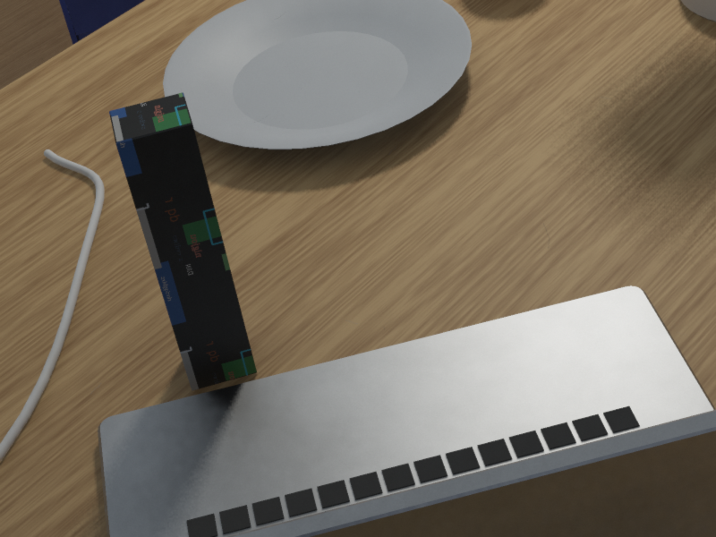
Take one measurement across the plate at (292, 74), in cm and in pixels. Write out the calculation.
Physical size ≈ 24.8 cm
Edges: (165, 74), (461, 74)
Size in the image = 461 - 165 = 296 px
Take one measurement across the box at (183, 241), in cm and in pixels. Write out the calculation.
Physical size ≈ 4.3 cm
Edges: (149, 251), (220, 232)
Size in the image = √((220 - 149)² + (251 - 232)²) = 73 px
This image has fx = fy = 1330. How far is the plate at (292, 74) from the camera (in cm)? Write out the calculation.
Depth = focal length · physical size / size in the image = 1330 · 24.8 / 296 = 111.4 cm
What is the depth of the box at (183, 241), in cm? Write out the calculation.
Depth = focal length · physical size / size in the image = 1330 · 4.3 / 73 = 78.3 cm
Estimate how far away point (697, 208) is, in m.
0.915
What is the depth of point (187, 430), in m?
0.804
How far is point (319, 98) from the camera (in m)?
1.076
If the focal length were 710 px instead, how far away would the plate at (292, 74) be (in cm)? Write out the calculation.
Depth = focal length · physical size / size in the image = 710 · 24.8 / 296 = 59.5 cm
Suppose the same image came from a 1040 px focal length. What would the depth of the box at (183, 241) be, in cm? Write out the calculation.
Depth = focal length · physical size / size in the image = 1040 · 4.3 / 73 = 61.3 cm
